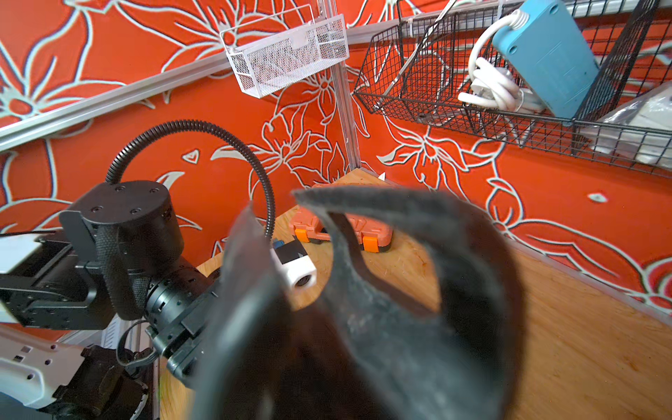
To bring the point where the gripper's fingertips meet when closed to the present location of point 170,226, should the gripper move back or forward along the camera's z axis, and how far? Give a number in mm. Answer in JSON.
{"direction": "forward", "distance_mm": 119}

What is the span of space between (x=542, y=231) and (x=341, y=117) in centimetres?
61.4

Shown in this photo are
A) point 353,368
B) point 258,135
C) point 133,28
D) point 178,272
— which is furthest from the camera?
point 258,135

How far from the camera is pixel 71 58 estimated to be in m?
0.446

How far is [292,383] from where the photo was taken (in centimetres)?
6.1

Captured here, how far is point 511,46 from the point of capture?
23.4 cm

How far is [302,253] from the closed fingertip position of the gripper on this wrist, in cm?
18.0

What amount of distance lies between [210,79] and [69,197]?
396 millimetres

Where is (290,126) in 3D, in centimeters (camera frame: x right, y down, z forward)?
(-12.1, -22.8, 73.8)

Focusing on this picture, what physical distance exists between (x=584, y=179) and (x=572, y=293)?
181mm

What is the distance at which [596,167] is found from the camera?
35.6 cm

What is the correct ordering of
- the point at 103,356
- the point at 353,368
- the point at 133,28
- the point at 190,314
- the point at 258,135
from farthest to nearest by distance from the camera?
the point at 258,135, the point at 133,28, the point at 103,356, the point at 190,314, the point at 353,368

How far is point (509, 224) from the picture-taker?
20.32 inches

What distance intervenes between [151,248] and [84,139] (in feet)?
1.615

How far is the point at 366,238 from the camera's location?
0.546 metres

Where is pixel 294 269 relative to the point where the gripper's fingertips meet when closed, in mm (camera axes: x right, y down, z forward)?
(-38, 14, 159)

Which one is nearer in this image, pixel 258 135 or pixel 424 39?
pixel 424 39

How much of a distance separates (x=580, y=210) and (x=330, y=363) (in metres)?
0.538

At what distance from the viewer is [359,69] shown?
0.683 m

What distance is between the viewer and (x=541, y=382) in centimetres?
32.9

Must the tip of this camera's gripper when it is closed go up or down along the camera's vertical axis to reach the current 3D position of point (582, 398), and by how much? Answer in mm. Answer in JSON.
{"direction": "down", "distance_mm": 187}

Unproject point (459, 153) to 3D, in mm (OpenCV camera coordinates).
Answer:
(301, -110, 541)

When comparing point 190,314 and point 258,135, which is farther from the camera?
point 258,135

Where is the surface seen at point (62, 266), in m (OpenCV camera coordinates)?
(-0.237, 0.052, 0.210)

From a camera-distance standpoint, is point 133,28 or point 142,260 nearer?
point 142,260

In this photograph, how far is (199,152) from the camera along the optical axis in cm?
62.7

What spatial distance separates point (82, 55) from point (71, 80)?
5.2 cm
